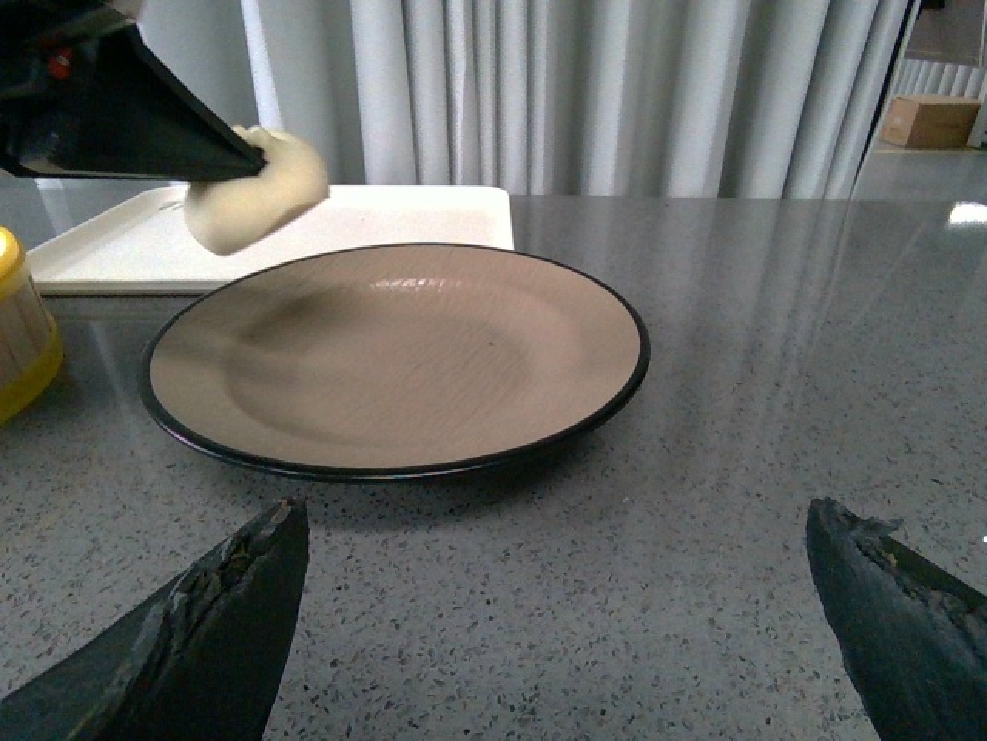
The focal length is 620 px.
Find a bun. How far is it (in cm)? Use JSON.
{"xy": [255, 189], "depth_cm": 25.2}
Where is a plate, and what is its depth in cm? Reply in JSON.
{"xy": [403, 355], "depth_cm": 32.1}
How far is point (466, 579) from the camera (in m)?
0.219
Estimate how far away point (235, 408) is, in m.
0.251
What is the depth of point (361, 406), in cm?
28.8
